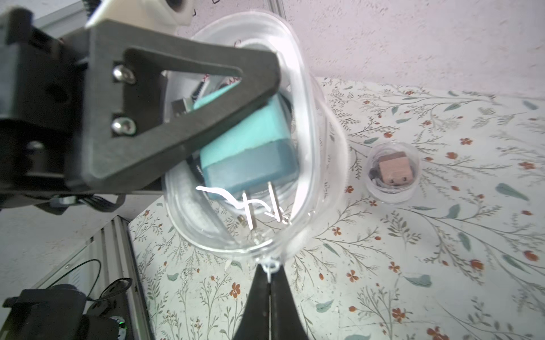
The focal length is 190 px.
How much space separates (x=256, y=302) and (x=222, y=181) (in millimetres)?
45

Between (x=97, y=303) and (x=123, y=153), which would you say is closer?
(x=123, y=153)

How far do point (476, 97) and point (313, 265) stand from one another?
0.453 m

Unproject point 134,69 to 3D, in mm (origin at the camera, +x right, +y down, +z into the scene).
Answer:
(-56, -37, 78)

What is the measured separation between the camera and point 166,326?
0.998 feet

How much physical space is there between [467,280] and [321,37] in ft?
2.042

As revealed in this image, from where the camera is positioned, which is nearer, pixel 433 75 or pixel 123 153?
pixel 123 153

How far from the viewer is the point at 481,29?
14.07 inches

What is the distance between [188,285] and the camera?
0.335 m

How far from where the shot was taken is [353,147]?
41.1 centimetres

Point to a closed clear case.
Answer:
(390, 174)

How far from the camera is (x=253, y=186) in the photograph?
0.080 meters

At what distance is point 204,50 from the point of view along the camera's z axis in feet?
0.262

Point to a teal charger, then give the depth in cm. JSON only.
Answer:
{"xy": [250, 153], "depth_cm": 7.9}

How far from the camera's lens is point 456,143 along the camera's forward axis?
1.106 feet

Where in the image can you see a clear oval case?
(304, 147)

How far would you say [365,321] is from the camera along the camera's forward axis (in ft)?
0.753

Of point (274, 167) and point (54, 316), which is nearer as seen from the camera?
point (274, 167)

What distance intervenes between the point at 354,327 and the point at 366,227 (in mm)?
125

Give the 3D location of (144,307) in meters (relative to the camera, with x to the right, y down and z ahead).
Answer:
(-0.223, 0.235, 0.339)
